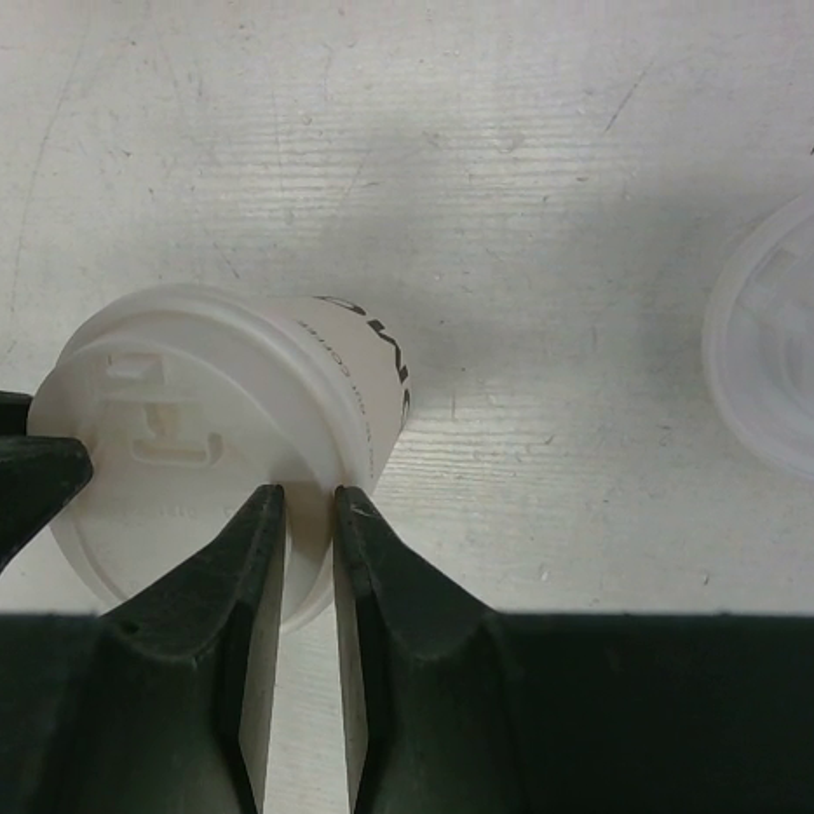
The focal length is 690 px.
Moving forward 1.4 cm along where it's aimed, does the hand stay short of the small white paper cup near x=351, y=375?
yes

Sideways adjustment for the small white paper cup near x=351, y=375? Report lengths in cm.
For the small white paper cup near x=351, y=375: 1.0 cm to the right.

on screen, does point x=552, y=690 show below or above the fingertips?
Point x=552, y=690 appears below the fingertips in the camera image.

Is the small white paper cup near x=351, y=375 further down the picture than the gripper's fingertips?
No.

